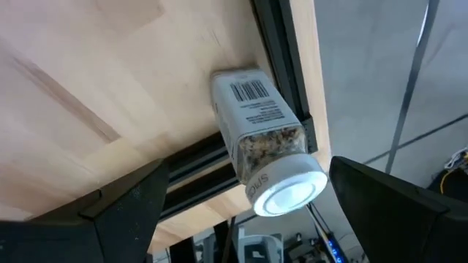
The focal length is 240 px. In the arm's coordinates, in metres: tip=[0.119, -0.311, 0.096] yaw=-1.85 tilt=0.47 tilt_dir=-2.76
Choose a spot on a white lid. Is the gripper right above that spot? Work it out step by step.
White lid: pixel (288, 183)
Going straight down, the gripper lands at: (206, 67)
Offset right in the picture ≈ 0.020 m
Offset up in the picture ≈ -0.020 m
Picture right, in the arm's axes = (cos(yaw), sin(yaw)) = (cos(-1.85), sin(-1.85)) = (-0.276, -0.961)
Picture up, in the arm's axes = (-sin(yaw), cos(yaw)) = (0.961, -0.276)
Move = offset right × picture right + offset up × picture up = 0.020 × (-0.276, -0.961) + (-0.020) × (0.961, -0.276) = (-0.025, -0.014) m
Goal = tip + move = (0.119, -0.311) + (-0.025, -0.014) = (0.094, -0.325) m
Distance to move = √((-0.025)² + (-0.014)²) = 0.029 m
Lined up (within 0.02 m)? 0.029 ≥ 0.02, so no
